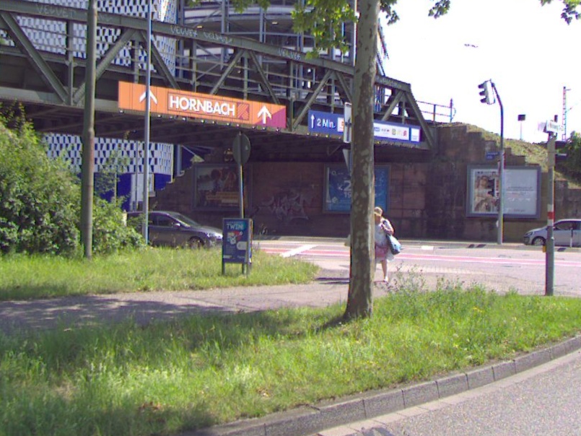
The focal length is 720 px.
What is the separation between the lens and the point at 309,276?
15.3 m

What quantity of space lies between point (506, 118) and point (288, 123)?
9.98 metres

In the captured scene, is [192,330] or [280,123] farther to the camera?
[280,123]

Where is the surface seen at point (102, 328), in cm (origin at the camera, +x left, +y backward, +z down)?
(198, -740, 112)

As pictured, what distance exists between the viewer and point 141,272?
14192 millimetres

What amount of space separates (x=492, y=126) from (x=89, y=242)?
32.6 metres

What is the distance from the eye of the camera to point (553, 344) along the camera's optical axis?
8.32 metres

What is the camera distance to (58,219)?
16455 mm

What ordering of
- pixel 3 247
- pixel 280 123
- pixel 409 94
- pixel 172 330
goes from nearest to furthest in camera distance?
pixel 172 330, pixel 3 247, pixel 280 123, pixel 409 94

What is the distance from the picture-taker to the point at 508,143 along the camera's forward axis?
41709 millimetres

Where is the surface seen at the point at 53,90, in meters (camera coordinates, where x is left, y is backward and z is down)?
(8.88, -26.13, -4.58)

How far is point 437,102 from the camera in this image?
140ft

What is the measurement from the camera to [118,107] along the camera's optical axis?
27957mm

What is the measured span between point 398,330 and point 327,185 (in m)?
35.3

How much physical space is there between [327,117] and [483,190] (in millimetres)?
11122

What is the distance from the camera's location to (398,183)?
139 ft

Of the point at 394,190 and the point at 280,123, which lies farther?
the point at 394,190

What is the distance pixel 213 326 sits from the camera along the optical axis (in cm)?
848

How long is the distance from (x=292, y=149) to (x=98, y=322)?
37.0 m

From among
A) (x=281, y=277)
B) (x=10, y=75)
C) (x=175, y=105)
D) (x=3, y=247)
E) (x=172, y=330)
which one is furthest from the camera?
(x=175, y=105)

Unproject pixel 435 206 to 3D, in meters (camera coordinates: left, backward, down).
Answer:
(-8.27, -42.00, -0.61)

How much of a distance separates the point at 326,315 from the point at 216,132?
30.4 meters

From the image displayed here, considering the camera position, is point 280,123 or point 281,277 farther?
point 280,123
